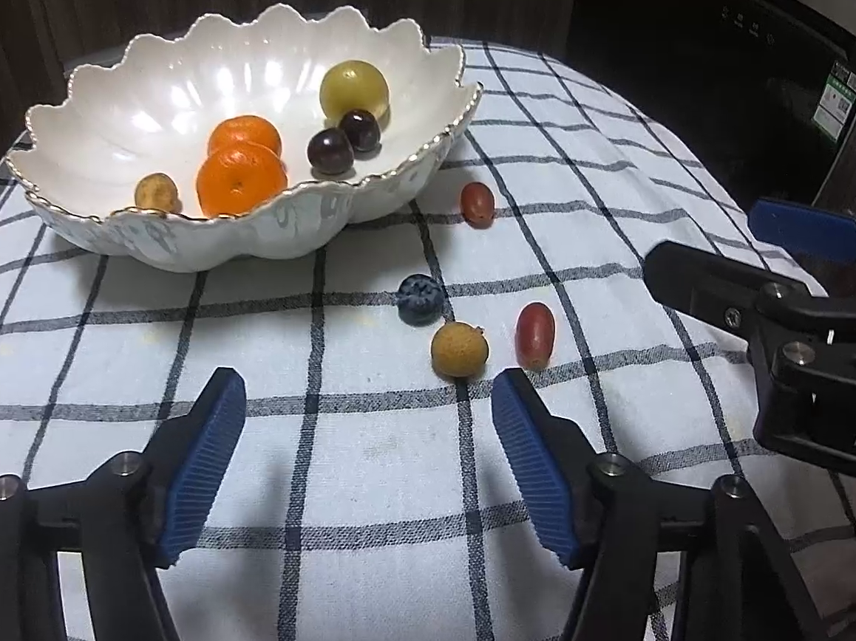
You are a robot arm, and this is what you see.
The real width of the small tan fruit at (457, 347) is roughly 2.3cm.
Of the white scalloped bowl and the small tan fruit at (457, 347), nearest the camera position is the small tan fruit.
The image puts the blueberry at (420, 297) at a depth of 19.5cm.
